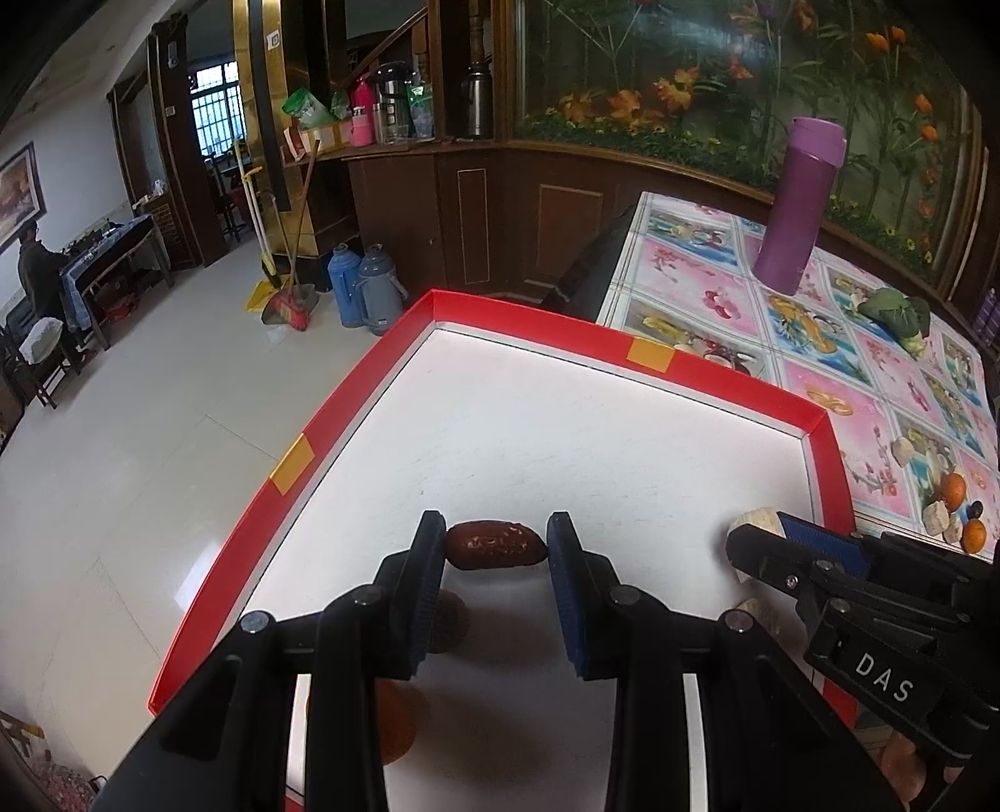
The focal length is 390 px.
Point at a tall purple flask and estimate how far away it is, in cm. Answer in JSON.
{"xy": [782, 246], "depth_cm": 30.4}
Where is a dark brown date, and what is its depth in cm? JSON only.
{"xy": [474, 545], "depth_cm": 11.1}
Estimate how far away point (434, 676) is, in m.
0.112
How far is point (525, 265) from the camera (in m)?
1.424
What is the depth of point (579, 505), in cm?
16.1
